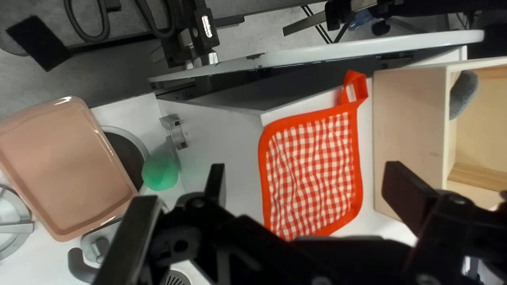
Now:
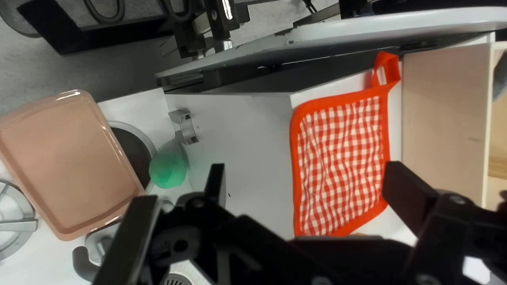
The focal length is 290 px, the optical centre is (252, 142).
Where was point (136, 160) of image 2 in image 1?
[130, 163]
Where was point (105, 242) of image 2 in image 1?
[100, 242]
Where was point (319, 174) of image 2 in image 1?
[290, 186]
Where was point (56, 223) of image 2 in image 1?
[52, 225]
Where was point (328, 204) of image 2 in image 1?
[300, 213]
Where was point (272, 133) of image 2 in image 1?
[247, 147]
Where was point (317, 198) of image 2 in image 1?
[288, 208]
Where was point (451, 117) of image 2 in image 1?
[414, 132]
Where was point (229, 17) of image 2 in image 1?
[209, 35]
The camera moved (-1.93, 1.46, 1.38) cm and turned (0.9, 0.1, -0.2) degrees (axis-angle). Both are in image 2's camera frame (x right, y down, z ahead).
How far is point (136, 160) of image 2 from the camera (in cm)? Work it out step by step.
Match in image 1: (130, 163)
Lens distortion: small
Without the rotation = (130, 163) rotated by (-0.9, -0.1, 0.2) degrees = (129, 167)
Parallax in x = 129 - 136 = -7 px, too small to triangulate
Estimated depth: about 50.9 cm
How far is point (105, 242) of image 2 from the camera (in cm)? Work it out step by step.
Match in image 1: (100, 242)
Lens distortion: small
Without the rotation = (100, 242) rotated by (-0.9, -0.1, 0.2) degrees = (98, 247)
Parallax in x = 98 - 105 = -7 px, too small to triangulate
Estimated depth: about 48.6 cm
